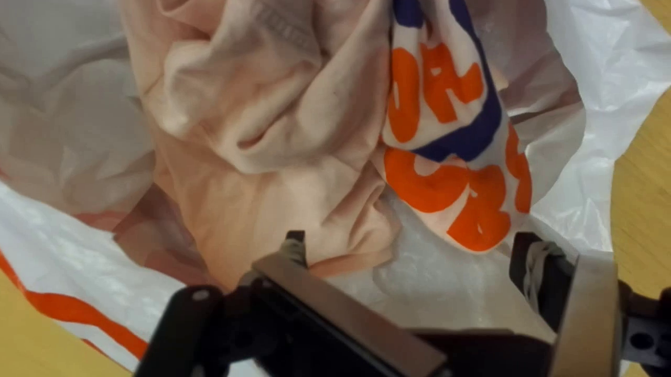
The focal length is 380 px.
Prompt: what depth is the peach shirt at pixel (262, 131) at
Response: I'd estimate 16.4 centimetres.

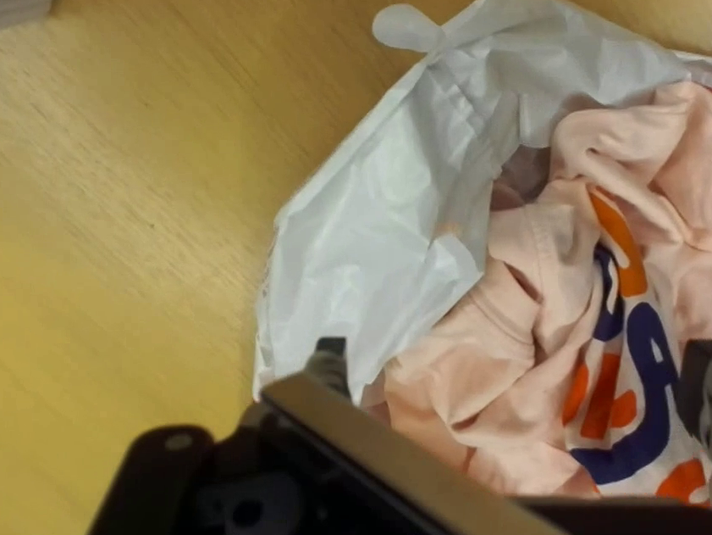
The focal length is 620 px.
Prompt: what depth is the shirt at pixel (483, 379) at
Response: I'd estimate 24.0 centimetres.

